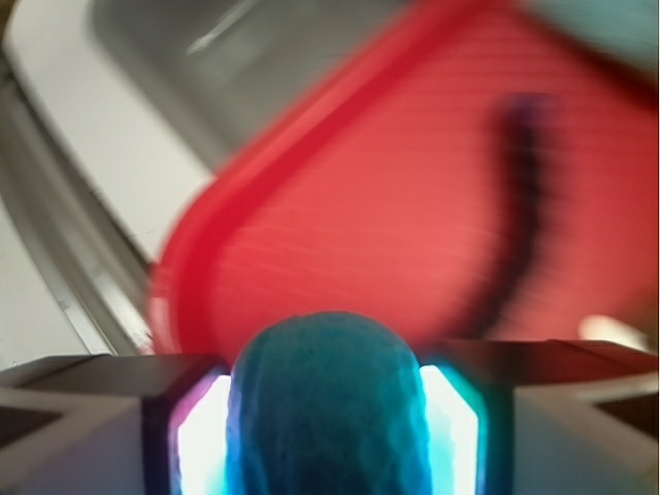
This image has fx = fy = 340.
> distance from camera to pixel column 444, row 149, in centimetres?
12.3 centimetres
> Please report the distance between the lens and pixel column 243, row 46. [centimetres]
14.8 centimetres
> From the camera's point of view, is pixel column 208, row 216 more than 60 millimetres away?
yes
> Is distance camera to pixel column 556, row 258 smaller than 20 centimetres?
yes
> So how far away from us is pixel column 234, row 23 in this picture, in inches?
5.9 inches
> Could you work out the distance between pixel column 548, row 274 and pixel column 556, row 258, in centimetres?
0.6 centimetres
